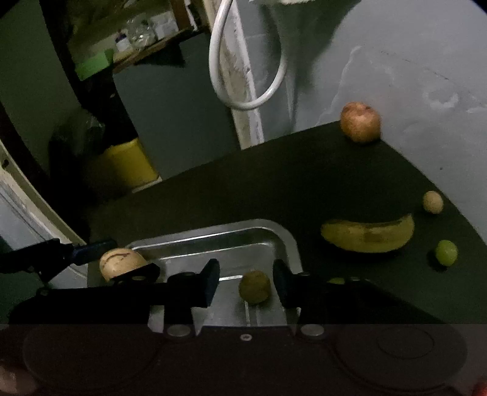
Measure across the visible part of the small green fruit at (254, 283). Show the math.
Actual size: about 3.0 cm
Edges: (253, 270), (256, 305)
Apparent size = sqrt((256 - 253)^2 + (305 - 270)^2) = 35 px
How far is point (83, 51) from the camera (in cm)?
104.2
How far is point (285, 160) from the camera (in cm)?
31.0
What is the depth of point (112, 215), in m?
0.301
